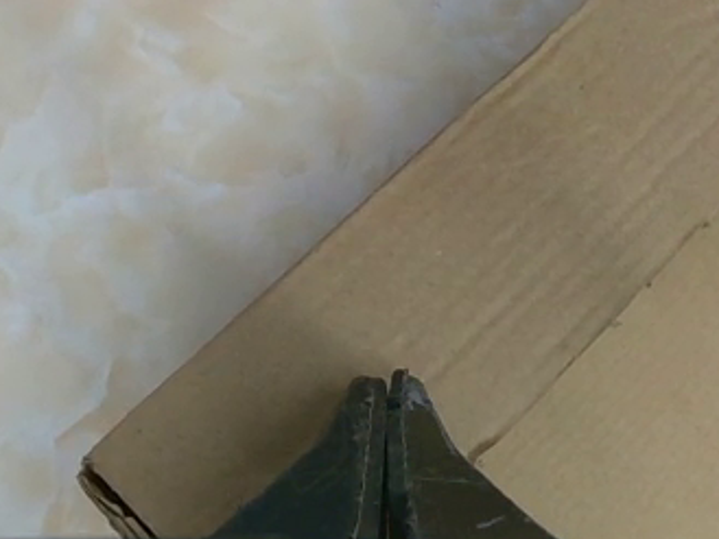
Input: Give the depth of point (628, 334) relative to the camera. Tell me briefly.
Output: Looks like 257 mm.
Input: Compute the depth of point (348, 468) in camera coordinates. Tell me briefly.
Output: Maybe 100 mm.
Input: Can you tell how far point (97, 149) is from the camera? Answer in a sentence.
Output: That's 246 mm.
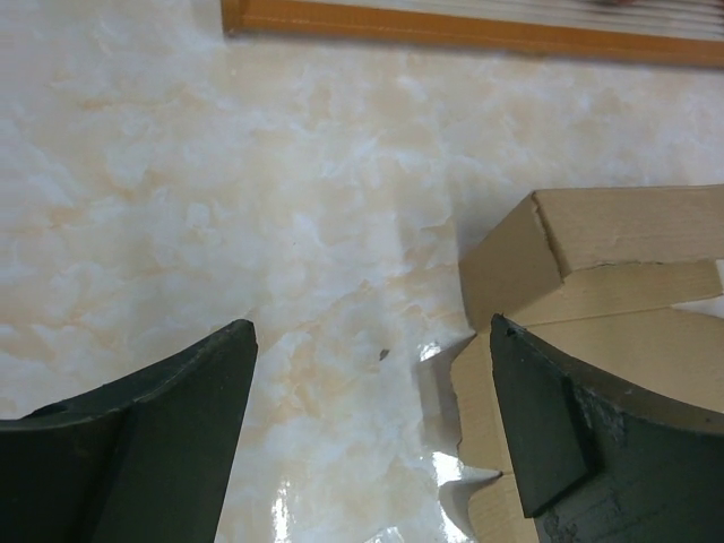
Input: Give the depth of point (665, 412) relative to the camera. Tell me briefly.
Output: Looks like 71 mm.
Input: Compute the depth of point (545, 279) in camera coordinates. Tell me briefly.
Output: Maybe 217 mm.
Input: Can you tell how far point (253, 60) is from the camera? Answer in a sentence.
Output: That's 298 mm.
